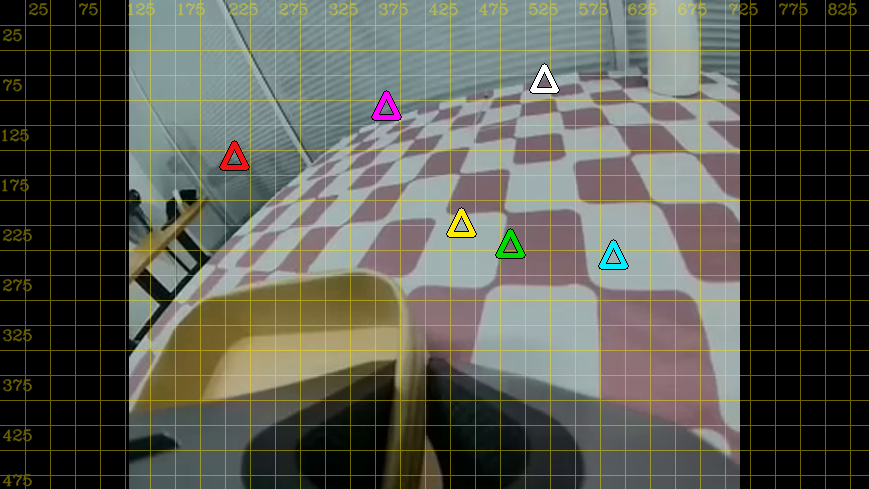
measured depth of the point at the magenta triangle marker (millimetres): 752
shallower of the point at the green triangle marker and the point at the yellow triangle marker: point at the green triangle marker
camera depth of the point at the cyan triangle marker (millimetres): 174
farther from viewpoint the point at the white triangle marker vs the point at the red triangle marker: point at the red triangle marker
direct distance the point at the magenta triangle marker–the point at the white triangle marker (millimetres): 461
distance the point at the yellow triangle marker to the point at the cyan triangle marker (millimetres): 139
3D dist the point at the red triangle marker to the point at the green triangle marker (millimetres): 1457
